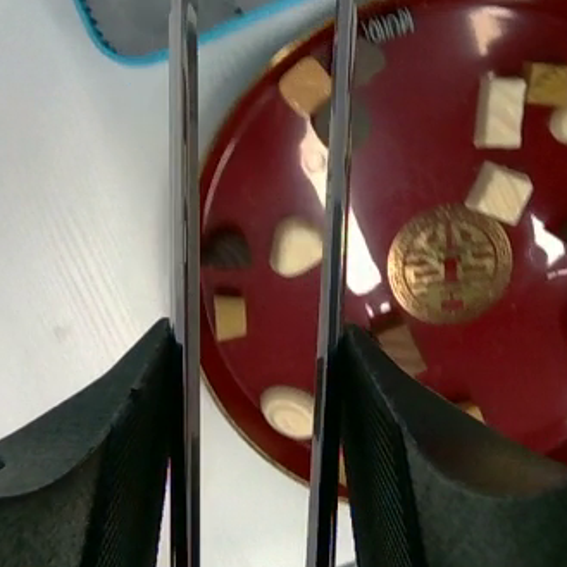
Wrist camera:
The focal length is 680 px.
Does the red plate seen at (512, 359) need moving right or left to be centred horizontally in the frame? left
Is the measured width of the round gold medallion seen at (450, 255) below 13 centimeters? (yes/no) Yes
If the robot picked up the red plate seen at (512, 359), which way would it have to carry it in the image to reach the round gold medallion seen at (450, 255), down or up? up
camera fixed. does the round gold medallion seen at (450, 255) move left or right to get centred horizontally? left
